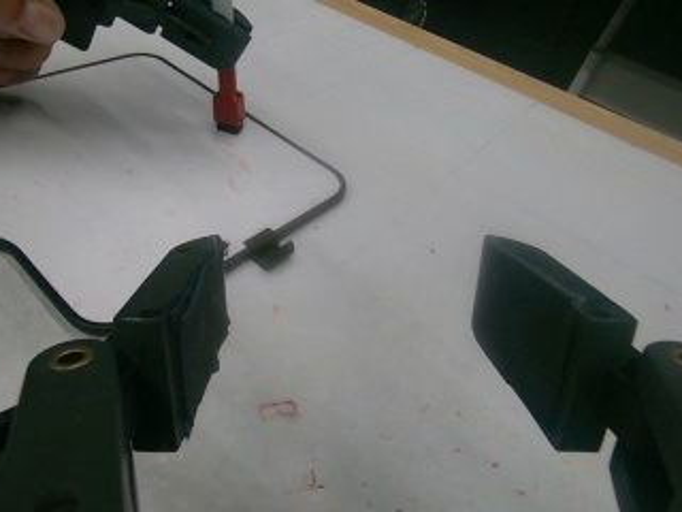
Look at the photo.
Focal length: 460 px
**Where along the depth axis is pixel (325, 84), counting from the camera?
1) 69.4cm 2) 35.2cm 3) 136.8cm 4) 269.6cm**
2

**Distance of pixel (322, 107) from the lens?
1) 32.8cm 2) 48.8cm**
1

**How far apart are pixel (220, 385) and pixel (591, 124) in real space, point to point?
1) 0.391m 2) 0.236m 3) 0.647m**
1

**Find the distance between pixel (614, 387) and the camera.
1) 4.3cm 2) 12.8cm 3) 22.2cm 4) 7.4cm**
4

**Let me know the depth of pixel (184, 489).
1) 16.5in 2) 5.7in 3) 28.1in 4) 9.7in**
2

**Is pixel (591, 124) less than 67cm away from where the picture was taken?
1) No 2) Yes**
2

